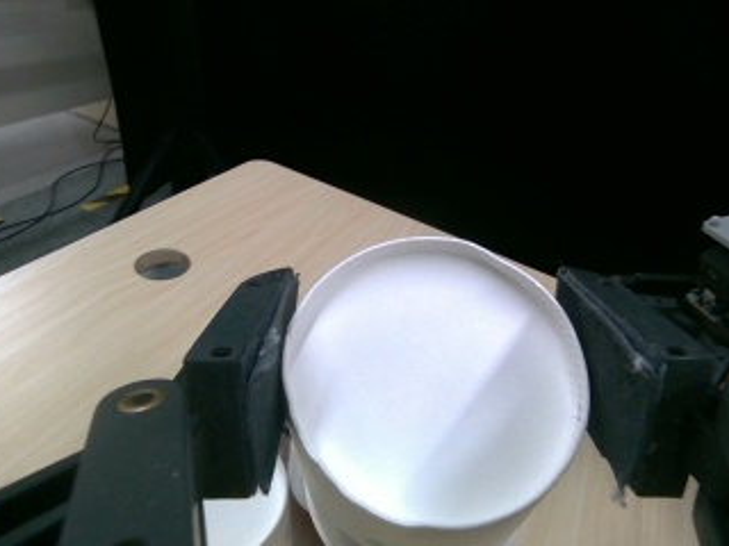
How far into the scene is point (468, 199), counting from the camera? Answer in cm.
About 111.2cm.
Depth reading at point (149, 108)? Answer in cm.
About 139.2cm.
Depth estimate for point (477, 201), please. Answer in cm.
About 110.3cm.
